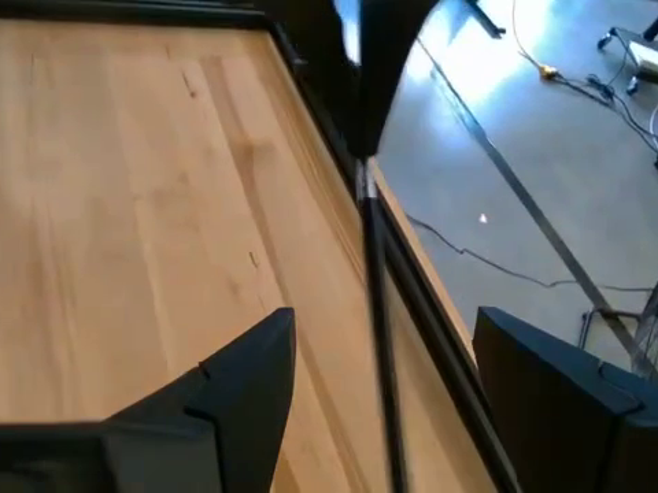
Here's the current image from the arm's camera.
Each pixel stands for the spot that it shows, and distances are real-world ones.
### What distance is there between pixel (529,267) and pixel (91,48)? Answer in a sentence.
They're about 1.55 metres apart.

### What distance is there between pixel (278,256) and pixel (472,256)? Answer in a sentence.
They're about 1.34 metres apart.

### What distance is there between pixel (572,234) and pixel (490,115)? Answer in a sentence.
They're about 0.73 metres apart.

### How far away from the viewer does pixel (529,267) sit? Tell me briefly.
Close to 1.62 metres.

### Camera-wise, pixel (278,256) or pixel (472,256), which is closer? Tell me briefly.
Pixel (278,256), by the look of it.

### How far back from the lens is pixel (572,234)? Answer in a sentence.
The depth is 1.79 metres.

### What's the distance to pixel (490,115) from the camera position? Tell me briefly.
About 2.14 metres.

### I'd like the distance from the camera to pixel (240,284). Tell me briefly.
Around 0.34 metres.

